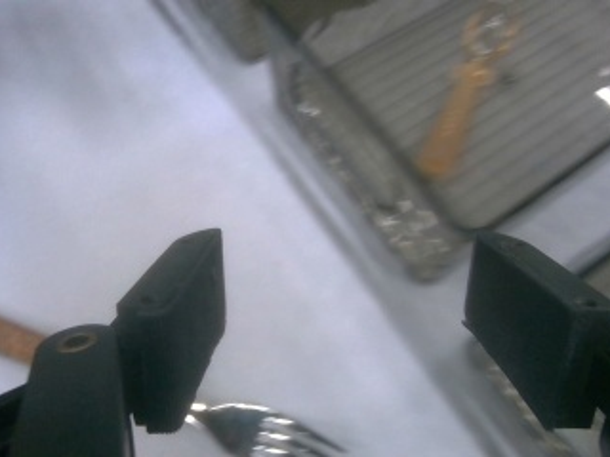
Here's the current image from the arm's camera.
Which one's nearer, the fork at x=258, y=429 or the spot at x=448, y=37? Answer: fork at x=258, y=429
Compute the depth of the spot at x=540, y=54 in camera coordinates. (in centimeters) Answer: 26.6
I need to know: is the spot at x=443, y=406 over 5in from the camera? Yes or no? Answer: yes
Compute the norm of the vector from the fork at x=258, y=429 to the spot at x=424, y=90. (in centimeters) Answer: 21.5
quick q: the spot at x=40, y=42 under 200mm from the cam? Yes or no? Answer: no
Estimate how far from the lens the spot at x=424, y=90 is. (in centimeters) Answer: 25.9
